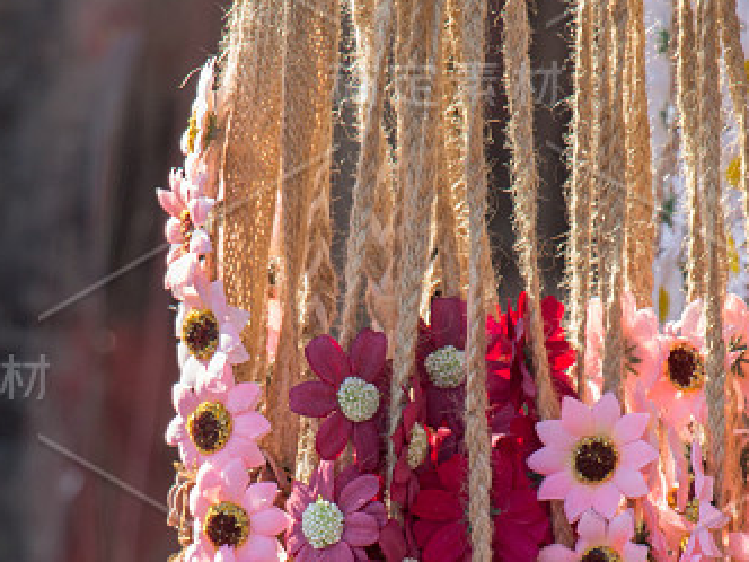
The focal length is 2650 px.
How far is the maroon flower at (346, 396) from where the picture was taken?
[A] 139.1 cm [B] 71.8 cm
B
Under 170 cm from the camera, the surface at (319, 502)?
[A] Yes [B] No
A
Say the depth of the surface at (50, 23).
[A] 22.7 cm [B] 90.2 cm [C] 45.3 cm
B
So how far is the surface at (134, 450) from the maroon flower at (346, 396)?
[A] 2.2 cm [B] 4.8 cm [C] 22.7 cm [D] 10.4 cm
C
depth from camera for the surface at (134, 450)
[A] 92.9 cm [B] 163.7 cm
A
